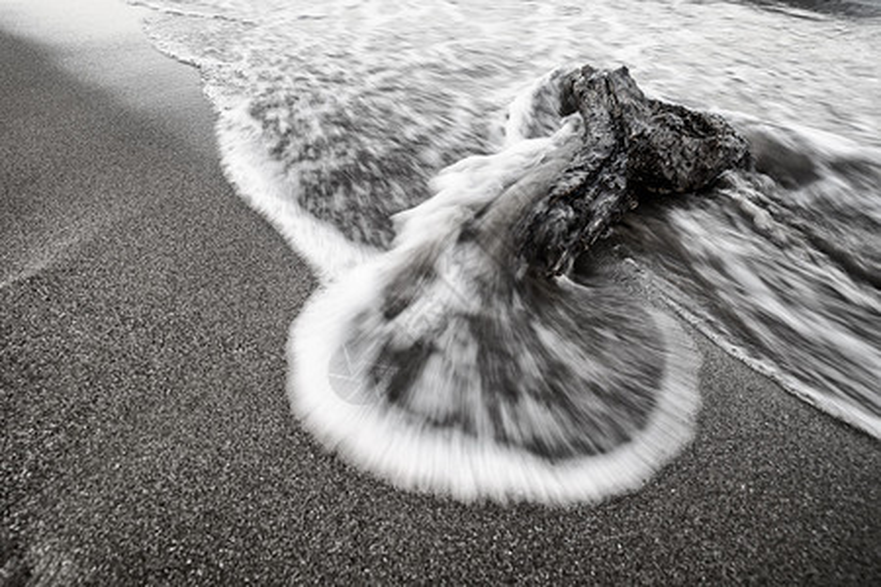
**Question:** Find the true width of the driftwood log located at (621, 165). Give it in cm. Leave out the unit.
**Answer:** 40.4

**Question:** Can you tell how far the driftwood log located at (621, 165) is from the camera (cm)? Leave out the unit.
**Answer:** 157.1

